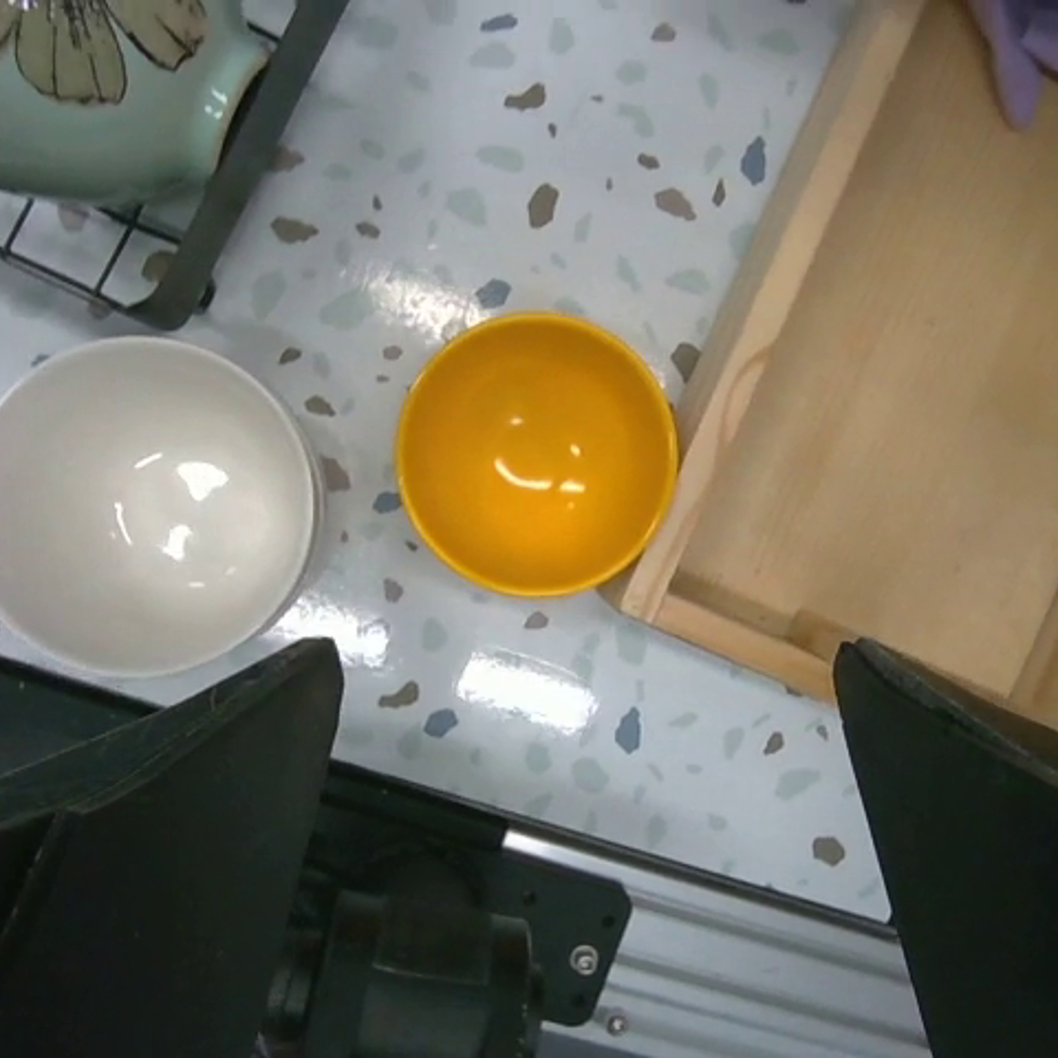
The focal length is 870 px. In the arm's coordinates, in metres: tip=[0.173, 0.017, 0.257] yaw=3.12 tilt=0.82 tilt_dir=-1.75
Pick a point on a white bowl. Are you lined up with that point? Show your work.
White bowl: pixel (142, 486)
Spot straight below the gripper: (508, 553)
Gap right in the image ≈ -0.155 m
Gap up in the image ≈ 0.029 m
Image right, in the arm's axes = (cos(yaw), sin(yaw)) = (cos(3.12), sin(3.12)) = (-1.000, 0.022)
Image up, in the arm's axes = (-sin(yaw), cos(yaw)) = (-0.022, -1.000)
Move = gap right × image right + gap up × image up = -0.155 × (-1.000, 0.022) + 0.029 × (-0.022, -1.000) = (0.154, -0.032) m
Target = tip + move = (0.173, 0.017) + (0.154, -0.032) = (0.327, -0.015) m
Length of the move = √(0.154² + (-0.032)²) = 0.157 m
Lined up (within 0.02 m)? 0.157 ≥ 0.02, so no
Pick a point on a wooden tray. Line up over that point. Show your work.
Wooden tray: pixel (959, 408)
Spot straight below the gripper: (508, 553)
Gap right in the image ≈ 0.225 m
Gap up in the image ≈ 0.065 m
Image right, in the arm's axes = (cos(yaw), sin(yaw)) = (cos(3.12), sin(3.12)) = (-1.000, 0.022)
Image up, in the arm's axes = (-sin(yaw), cos(yaw)) = (-0.022, -1.000)
Move = gap right × image right + gap up × image up = 0.225 × (-1.000, 0.022) + 0.065 × (-0.022, -1.000) = (-0.226, -0.060) m
Target = tip + move = (0.173, 0.017) + (-0.226, -0.060) = (-0.053, -0.043) m
Length of the move = √((-0.226)² + (-0.060)²) = 0.234 m
Lined up to begin with (within 0.02 m)? 0.234 ≥ 0.02, so no
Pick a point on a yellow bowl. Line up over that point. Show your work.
Yellow bowl: pixel (538, 439)
Spot straight below the gripper: (508, 553)
Gap right in the image ≈ 0.015 m
Gap up in the image ≈ 0.047 m
Image right, in the arm's axes = (cos(yaw), sin(yaw)) = (cos(3.12), sin(3.12)) = (-1.000, 0.022)
Image up, in the arm's axes = (-sin(yaw), cos(yaw)) = (-0.022, -1.000)
Move = gap right × image right + gap up × image up = 0.015 × (-1.000, 0.022) + 0.047 × (-0.022, -1.000) = (-0.016, -0.047) m
Target = tip + move = (0.173, 0.017) + (-0.016, -0.047) = (0.157, -0.030) m
Length of the move = √((-0.016)² + (-0.047)²) = 0.050 m
Lined up to begin with (within 0.02 m)? 0.050 ≥ 0.02, so no
